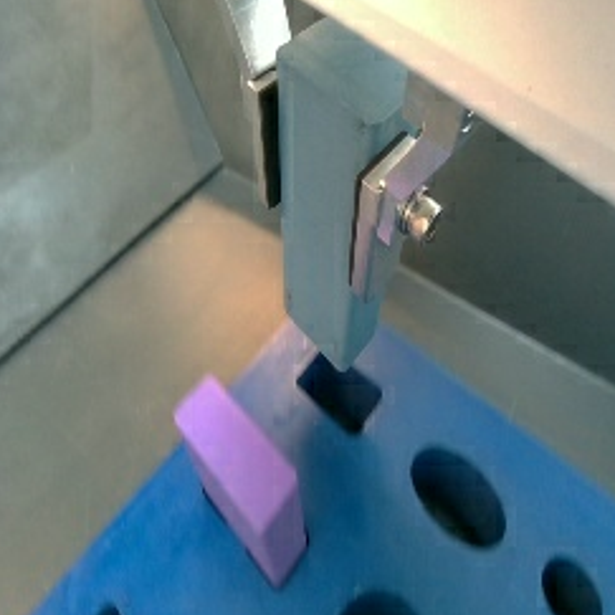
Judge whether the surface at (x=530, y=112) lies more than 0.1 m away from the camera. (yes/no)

no

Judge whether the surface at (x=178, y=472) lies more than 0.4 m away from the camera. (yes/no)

no

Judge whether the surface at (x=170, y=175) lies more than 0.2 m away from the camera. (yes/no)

yes

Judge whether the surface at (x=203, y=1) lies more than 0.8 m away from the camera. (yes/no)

no

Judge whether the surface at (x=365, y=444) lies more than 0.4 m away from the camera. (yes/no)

no

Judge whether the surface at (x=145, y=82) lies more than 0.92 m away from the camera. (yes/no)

no

